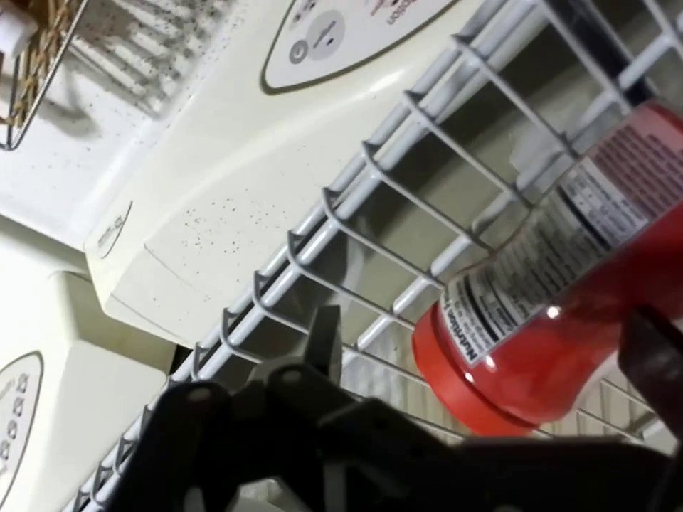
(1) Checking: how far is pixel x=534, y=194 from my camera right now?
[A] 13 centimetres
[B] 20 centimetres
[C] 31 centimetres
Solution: [B]
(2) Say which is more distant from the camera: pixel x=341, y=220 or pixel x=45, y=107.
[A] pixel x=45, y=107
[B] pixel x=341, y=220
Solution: [A]
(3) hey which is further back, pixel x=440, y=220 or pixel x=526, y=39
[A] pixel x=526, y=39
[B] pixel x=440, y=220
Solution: [B]
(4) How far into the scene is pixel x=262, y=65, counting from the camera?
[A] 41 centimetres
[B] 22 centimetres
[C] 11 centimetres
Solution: [A]
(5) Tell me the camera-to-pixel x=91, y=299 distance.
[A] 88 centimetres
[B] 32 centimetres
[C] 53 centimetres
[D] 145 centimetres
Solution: [C]
